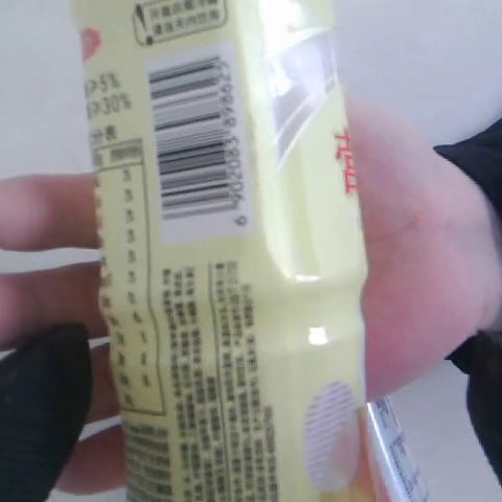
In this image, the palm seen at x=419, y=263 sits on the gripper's right.
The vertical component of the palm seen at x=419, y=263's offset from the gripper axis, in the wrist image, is 1.8 cm up.
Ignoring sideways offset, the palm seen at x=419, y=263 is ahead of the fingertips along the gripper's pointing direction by 1.6 cm.
